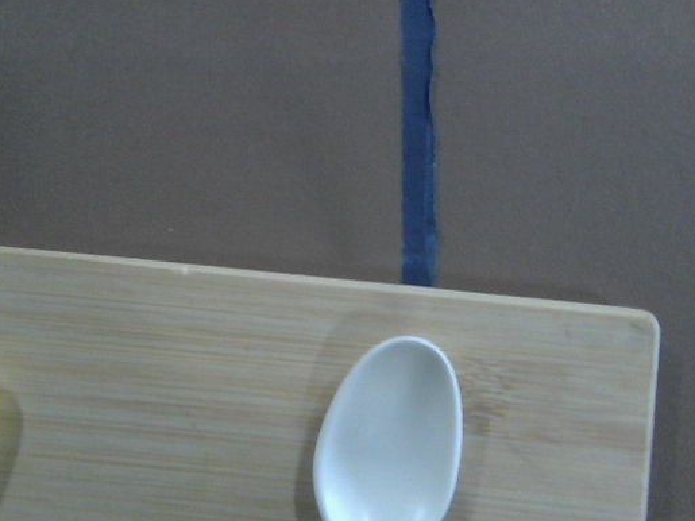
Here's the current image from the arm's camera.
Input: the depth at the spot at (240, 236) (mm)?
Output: Close to 172 mm.
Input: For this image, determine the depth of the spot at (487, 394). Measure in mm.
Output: Around 155 mm.
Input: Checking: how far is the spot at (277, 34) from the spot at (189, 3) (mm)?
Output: roughly 26 mm
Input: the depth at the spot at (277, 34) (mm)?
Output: The depth is 177 mm.
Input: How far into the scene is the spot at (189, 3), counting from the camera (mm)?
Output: The camera is 177 mm from the spot at (189, 3).
